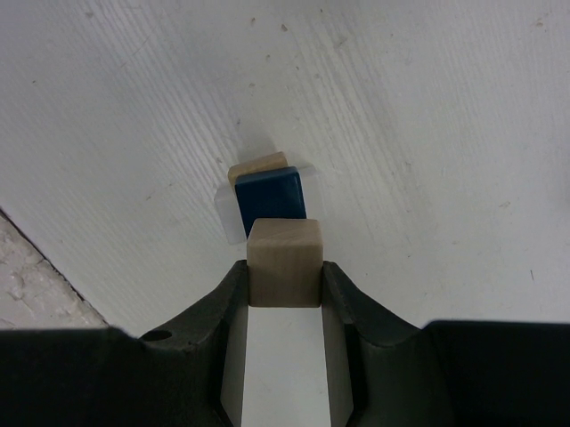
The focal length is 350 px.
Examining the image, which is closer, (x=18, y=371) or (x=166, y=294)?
(x=18, y=371)

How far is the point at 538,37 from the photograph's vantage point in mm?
176

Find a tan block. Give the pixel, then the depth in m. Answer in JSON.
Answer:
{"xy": [283, 251], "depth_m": 0.133}

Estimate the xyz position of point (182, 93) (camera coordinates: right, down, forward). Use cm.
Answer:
(-5.6, -6.4, 17.7)

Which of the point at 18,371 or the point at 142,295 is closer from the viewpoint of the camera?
the point at 18,371

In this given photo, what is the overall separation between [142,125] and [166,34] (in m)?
0.046

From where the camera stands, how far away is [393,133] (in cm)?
19.2

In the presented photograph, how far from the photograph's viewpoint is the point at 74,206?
19.5 cm

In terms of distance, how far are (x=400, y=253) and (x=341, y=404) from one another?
0.162 m

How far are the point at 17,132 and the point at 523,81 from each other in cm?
26.7

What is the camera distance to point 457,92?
186 millimetres

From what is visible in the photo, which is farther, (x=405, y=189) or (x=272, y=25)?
(x=405, y=189)

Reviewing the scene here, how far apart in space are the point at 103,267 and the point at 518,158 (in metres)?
0.256

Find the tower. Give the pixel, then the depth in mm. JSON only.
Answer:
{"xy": [258, 165], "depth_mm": 176}

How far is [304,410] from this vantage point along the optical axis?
272 mm

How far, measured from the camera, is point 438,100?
0.187 metres

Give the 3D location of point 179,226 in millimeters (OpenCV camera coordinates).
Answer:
(-66, 4, 204)

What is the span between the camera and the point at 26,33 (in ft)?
0.532

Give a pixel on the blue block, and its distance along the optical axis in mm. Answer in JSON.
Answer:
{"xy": [270, 197], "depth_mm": 157}

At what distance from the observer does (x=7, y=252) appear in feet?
0.642
